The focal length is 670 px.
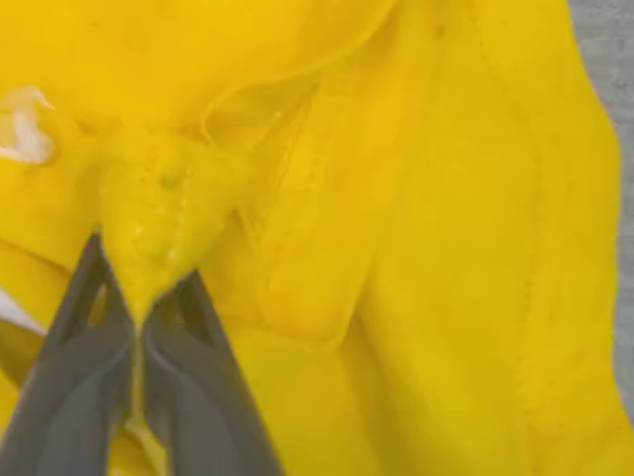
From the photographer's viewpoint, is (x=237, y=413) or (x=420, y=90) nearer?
(x=237, y=413)

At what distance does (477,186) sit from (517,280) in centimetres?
1.7

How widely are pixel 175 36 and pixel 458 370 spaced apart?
72 mm

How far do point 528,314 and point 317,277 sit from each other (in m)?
0.04

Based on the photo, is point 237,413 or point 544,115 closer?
point 237,413

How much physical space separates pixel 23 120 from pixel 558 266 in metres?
0.09

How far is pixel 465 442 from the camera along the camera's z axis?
11.9 centimetres

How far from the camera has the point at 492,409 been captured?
0.12 metres

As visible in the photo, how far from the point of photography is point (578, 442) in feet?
0.43

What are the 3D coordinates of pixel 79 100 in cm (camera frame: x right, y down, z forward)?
(-4.1, -2.4, 11.2)

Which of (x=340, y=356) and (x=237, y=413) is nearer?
(x=237, y=413)

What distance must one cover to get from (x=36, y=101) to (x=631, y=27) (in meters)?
0.10

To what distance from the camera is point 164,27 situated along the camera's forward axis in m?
0.11

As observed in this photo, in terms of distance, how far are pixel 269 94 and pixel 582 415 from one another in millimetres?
75

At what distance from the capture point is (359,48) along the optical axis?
4.46 inches

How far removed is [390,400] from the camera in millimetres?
120

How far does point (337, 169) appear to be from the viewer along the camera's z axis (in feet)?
0.38

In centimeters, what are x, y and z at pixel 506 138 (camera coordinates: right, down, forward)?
(3.0, -1.7, 12.3)

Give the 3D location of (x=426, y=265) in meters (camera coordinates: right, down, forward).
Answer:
(0.017, 0.004, 0.119)

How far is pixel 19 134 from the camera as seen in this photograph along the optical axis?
0.348ft

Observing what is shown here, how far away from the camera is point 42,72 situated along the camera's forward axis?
112mm
